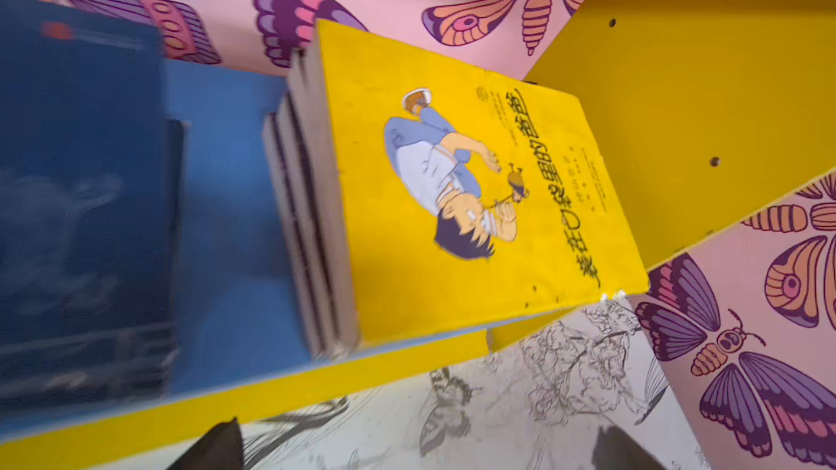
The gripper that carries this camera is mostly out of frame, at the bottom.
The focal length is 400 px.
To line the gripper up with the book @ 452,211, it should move 2.0 cm to the right and 0.2 cm up.
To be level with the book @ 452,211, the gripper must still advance 12.0 cm.
